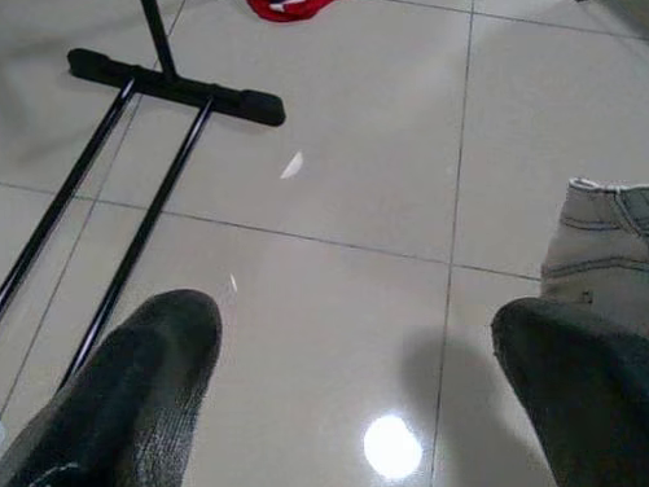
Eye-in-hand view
- which nearer the surface at [342, 277] or the surface at [460, 470]: the surface at [460, 470]
